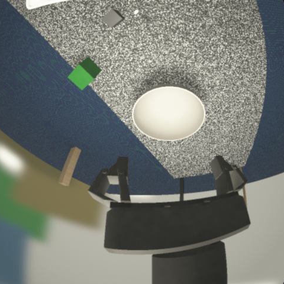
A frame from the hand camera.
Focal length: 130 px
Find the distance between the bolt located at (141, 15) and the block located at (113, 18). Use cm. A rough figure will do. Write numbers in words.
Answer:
six centimetres
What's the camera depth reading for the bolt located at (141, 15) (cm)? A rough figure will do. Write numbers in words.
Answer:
sixteen centimetres
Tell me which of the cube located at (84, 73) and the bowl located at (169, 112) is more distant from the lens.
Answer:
the bowl
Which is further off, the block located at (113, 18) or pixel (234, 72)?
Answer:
pixel (234, 72)
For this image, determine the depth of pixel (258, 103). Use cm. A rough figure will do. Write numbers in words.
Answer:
twenty-nine centimetres
